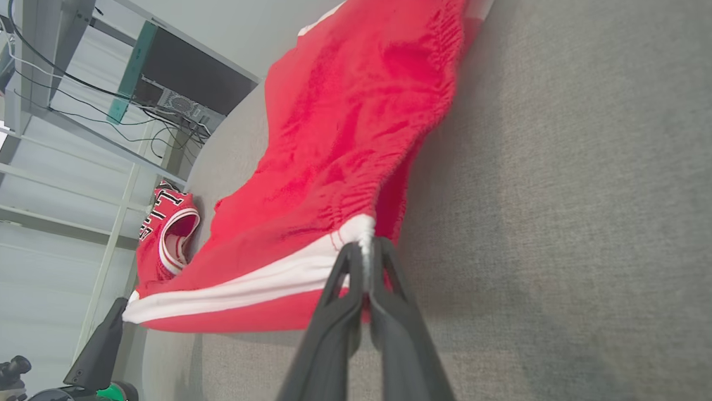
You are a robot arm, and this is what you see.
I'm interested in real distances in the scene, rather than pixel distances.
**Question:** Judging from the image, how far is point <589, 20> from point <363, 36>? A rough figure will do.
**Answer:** The distance is about 5 inches.

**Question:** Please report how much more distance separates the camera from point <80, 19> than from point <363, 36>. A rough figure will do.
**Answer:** Point <80, 19> is farther by 30 inches.

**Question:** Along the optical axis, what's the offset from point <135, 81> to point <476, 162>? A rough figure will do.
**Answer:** -36 inches.

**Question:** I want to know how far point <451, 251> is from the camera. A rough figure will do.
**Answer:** Close to 7 inches.

